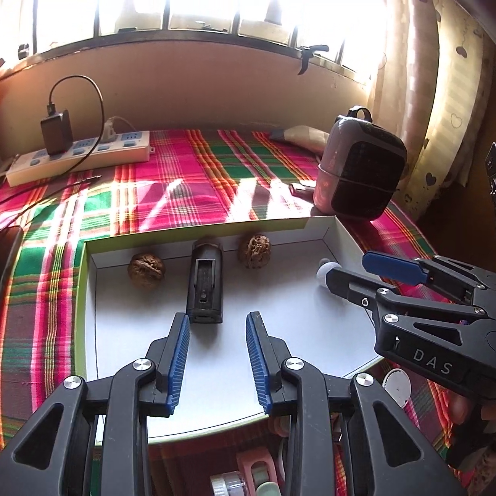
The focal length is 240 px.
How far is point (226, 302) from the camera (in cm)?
18.4
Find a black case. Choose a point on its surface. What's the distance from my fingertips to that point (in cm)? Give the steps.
Where the fingertips would meet: pixel (216, 320), depth ≈ 13.1 cm
Black case: pixel (205, 284), depth ≈ 16.9 cm
Forward = object depth − fingertip depth = 16.9 − 13.1 = 3.8 cm
Right of the fingertips ≈ -0.8 cm
Down from the fingertips ≈ -1.6 cm
Distance = √(forward² + right² + down²) = √(3.8² + (-0.8)² + (-1.6)²) = 4.2 cm
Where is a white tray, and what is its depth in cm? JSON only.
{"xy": [339, 237], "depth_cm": 21.9}
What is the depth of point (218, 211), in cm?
25.9
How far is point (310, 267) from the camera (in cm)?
21.8
